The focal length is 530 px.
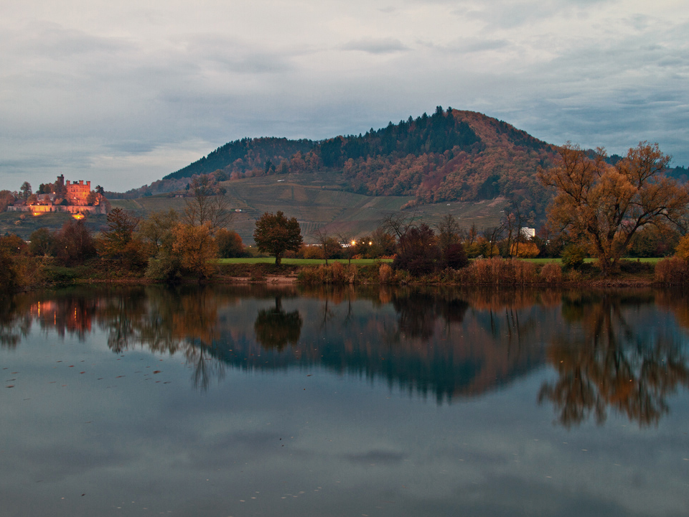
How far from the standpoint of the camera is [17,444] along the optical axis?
10194mm

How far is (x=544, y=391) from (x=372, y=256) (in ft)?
149

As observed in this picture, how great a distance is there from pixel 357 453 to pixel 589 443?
4.33 metres

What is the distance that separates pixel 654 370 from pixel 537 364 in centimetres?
310

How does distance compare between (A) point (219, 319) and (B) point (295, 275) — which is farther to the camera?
(B) point (295, 275)

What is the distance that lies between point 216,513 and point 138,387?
291 inches

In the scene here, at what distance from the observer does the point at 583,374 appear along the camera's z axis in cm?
1437

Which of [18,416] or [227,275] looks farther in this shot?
[227,275]

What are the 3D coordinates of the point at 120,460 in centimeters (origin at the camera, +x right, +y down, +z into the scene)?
(-392, 355, 940)

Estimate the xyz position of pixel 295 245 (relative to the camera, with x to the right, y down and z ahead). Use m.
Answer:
(-4.91, -1.32, 53.26)

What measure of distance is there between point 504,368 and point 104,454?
10589mm

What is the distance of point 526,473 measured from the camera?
28.3 ft

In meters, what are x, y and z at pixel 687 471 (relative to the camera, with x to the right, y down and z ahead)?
(5.63, 3.50, 8.67)

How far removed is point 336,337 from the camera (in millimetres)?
20834

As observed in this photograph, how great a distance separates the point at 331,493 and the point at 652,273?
41.7 meters

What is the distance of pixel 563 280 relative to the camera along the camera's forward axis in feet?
139

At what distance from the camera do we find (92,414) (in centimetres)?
1190

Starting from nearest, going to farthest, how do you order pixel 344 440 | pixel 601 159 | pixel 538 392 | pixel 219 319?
pixel 344 440, pixel 538 392, pixel 219 319, pixel 601 159

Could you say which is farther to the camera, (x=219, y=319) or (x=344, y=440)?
(x=219, y=319)

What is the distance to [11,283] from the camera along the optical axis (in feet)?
134

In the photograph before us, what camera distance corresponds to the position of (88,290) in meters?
42.5

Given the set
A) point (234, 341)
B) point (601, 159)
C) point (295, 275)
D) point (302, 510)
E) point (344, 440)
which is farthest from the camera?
point (295, 275)

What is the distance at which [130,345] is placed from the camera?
19.6m
